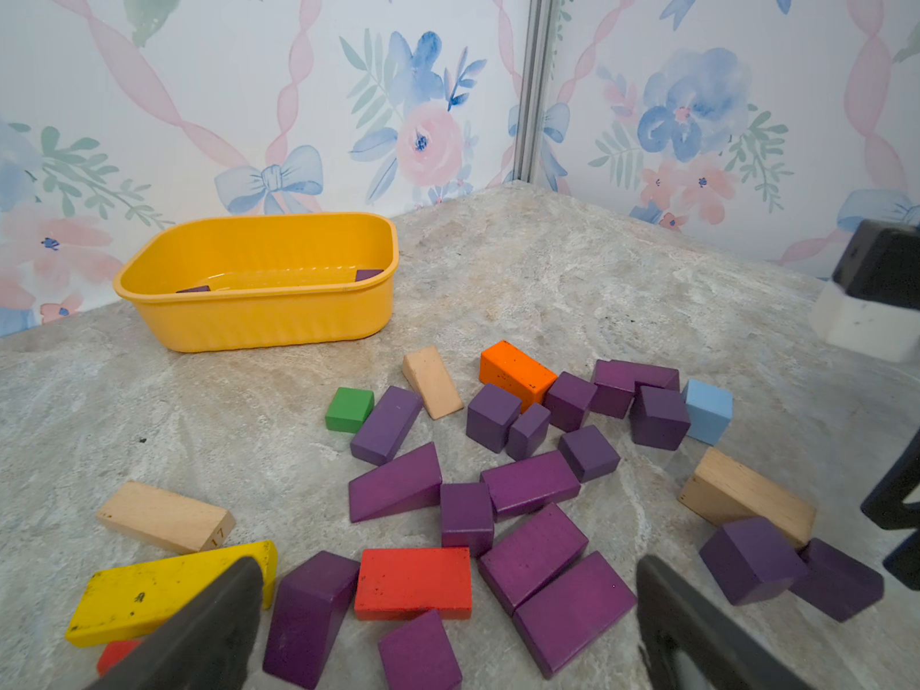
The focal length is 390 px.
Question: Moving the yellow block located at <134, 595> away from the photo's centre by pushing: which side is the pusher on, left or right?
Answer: right

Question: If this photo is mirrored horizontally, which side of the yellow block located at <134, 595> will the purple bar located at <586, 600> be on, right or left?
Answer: left

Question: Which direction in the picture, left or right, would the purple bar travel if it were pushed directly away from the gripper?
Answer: right

